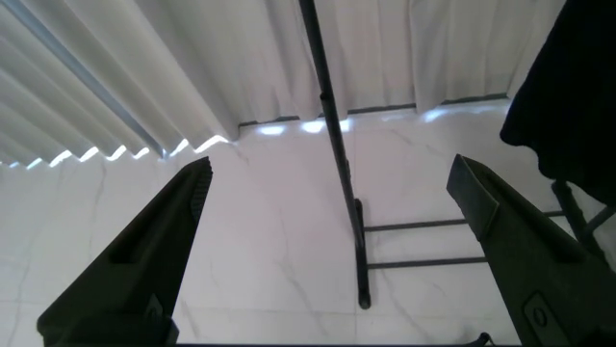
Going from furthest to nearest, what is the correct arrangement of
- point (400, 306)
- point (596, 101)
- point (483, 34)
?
point (483, 34) > point (400, 306) > point (596, 101)

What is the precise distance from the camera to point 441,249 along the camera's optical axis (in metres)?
1.090

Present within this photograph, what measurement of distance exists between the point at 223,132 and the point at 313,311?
3.135 feet

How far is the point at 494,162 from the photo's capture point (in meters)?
1.226

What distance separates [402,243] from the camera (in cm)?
113.4

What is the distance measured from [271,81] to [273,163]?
37.9cm

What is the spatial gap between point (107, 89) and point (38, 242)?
2.827 feet

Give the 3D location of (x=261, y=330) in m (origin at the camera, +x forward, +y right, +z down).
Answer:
(1.073, -0.155, 0.535)

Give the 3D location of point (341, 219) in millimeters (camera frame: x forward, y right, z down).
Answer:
(1245, 138, 178)

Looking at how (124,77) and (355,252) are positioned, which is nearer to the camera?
(355,252)

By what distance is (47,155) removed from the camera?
1821 mm

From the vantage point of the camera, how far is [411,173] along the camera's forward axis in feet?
4.239

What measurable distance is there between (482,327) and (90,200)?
1.805 metres

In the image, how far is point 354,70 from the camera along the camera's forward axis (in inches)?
55.41

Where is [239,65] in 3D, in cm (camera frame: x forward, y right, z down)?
(137.8, -29.6, -48.2)

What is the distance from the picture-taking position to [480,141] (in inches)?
51.15

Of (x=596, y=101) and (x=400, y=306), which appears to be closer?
(x=596, y=101)

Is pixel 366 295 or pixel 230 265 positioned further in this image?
pixel 230 265

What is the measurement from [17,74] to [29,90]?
0.081 metres

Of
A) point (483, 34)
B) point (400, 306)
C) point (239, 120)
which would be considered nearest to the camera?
point (400, 306)

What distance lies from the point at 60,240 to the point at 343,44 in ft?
5.305

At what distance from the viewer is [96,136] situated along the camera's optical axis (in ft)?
5.449

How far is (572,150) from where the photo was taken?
2.273ft
